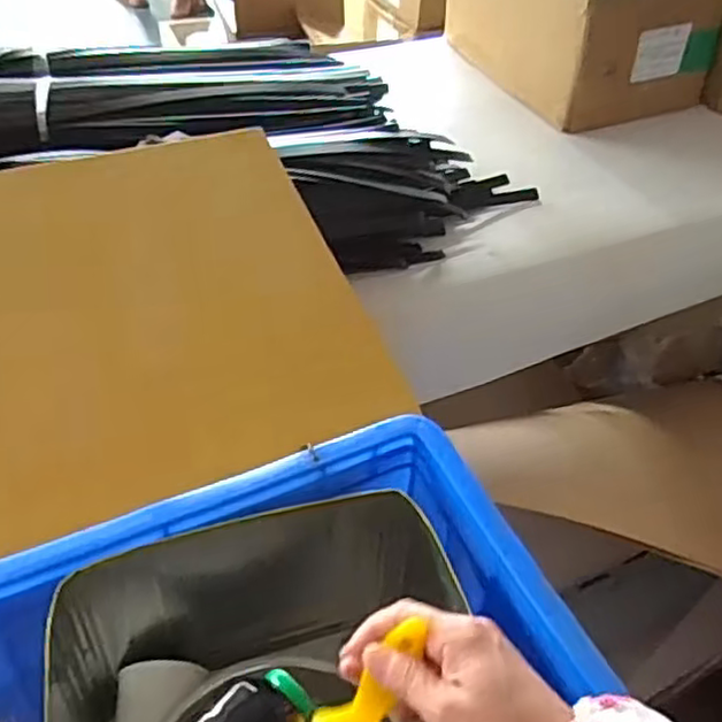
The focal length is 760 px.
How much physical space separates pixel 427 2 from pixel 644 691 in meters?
1.510

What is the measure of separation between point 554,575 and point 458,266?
75.1 cm

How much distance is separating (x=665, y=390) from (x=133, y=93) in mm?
1098

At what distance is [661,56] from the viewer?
3.261 ft

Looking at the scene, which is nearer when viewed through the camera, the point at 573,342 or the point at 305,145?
the point at 305,145

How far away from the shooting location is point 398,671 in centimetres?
38.7

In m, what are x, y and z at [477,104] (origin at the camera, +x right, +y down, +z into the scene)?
(0.176, -0.387, 1.112)

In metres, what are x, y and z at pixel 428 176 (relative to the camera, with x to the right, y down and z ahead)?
(0.071, -0.196, 0.789)

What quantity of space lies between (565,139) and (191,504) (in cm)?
71.7

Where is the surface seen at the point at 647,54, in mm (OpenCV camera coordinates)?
(390, -417, 990)

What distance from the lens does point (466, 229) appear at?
33.86 inches

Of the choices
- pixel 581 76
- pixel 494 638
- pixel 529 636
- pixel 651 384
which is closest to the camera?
pixel 494 638

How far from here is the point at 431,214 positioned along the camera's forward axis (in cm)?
81.4

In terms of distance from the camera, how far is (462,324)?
84.0 centimetres

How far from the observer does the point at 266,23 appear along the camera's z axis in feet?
5.186

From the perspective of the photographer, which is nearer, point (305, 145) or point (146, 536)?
point (146, 536)

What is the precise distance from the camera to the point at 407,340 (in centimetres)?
81.1

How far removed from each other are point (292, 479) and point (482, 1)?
2.848ft

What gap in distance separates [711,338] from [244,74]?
1034mm

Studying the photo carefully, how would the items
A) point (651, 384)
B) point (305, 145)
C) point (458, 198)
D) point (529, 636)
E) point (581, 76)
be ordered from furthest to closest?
1. point (651, 384)
2. point (581, 76)
3. point (458, 198)
4. point (305, 145)
5. point (529, 636)

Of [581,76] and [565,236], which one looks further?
[581,76]

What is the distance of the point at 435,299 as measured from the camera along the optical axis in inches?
32.04

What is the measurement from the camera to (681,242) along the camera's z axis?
0.875 meters
